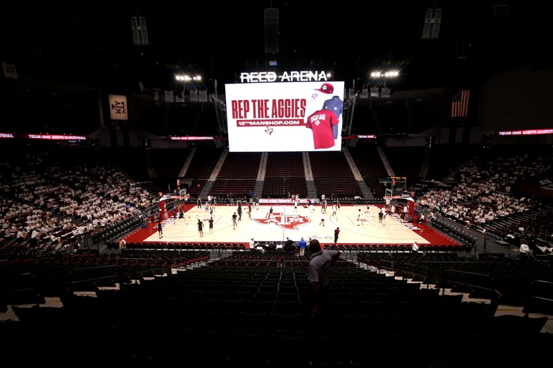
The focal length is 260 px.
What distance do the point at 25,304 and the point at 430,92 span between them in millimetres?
52928

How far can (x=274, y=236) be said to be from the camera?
21.8 m

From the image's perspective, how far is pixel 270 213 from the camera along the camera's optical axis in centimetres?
2827

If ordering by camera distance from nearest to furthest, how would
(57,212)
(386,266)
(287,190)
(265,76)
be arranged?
(386,266)
(57,212)
(265,76)
(287,190)

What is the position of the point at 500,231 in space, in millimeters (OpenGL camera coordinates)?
(18527, -3939, -21078)

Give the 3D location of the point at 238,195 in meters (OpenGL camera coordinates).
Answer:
(-5.50, -1.69, -36.59)

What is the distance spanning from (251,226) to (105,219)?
531 inches

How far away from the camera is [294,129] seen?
27.8m

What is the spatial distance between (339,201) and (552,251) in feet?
66.9

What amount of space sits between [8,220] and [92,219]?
5.47 metres

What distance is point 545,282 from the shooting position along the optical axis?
18.6ft

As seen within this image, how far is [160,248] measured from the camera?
1816 centimetres

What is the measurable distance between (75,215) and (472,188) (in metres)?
42.0

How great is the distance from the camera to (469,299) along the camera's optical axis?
7.11m

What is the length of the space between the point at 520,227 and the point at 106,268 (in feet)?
92.7

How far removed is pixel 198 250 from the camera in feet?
58.5

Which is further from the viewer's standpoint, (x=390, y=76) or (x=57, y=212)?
(x=390, y=76)

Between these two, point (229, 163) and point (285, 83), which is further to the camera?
point (229, 163)

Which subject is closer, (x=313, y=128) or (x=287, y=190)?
(x=313, y=128)

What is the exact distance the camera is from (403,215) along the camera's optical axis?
89.7ft

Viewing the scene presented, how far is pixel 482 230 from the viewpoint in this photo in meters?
22.6

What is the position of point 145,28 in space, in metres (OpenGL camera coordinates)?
(-7.44, 8.84, -14.50)

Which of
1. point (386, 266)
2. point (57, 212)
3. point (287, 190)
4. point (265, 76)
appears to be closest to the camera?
point (386, 266)
